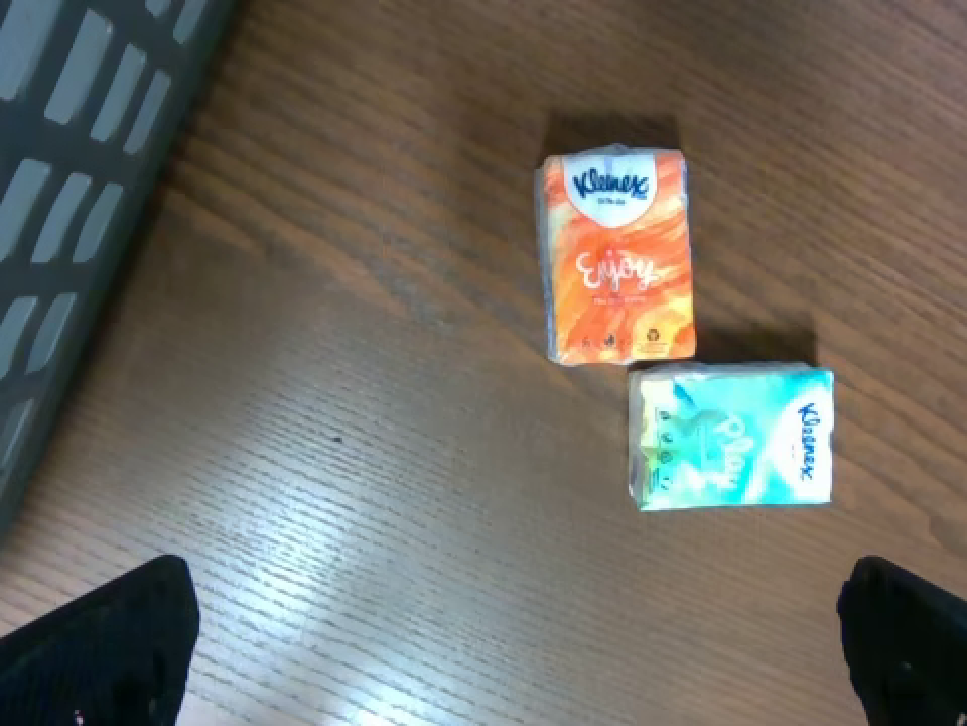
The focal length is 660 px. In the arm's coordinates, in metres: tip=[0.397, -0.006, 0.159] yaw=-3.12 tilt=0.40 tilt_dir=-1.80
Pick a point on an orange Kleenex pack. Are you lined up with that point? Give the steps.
Orange Kleenex pack: at (609, 190)
Going straight down, the gripper lands at: (465, 421)
Error right in the picture ≈ 0.048 m
Error up in the picture ≈ 0.087 m
Picture right, in the arm's axes = (cos(yaw), sin(yaw)) = (cos(-3.12), sin(-3.12)) = (-1.000, -0.022)
Picture up, in the arm's axes = (-sin(yaw), cos(yaw)) = (0.022, -1.000)
Move = error right × picture right + error up × picture up = 0.048 × (-1.000, -0.022) + 0.087 × (0.022, -1.000) = (-0.046, -0.088) m
New position = tip + move = (0.397, -0.006) + (-0.046, -0.088) = (0.351, -0.094) m
Length of the move = √((-0.046)² + (-0.088)²) = 0.099 m
Lined up (within 0.02 m)? 0.099 ≥ 0.02, so no
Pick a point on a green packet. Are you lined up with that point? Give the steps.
Green packet: at (730, 422)
Going straight down, the gripper lands at: (465, 421)
Error right in the picture ≈ 0.094 m
Error up in the picture ≈ 0.005 m
Picture right, in the arm's axes = (cos(yaw), sin(yaw)) = (cos(-3.12), sin(-3.12)) = (-1.000, -0.022)
Picture up, in the arm's axes = (-sin(yaw), cos(yaw)) = (0.022, -1.000)
Move = error right × picture right + error up × picture up = 0.094 × (-1.000, -0.022) + 0.005 × (0.022, -1.000) = (-0.094, -0.007) m
New position = tip + move = (0.397, -0.006) + (-0.094, -0.007) = (0.303, -0.013) m
Length of the move = √((-0.094)² + (-0.007)²) = 0.094 m
Lined up (within 0.02 m)? 0.094 ≥ 0.02, so no
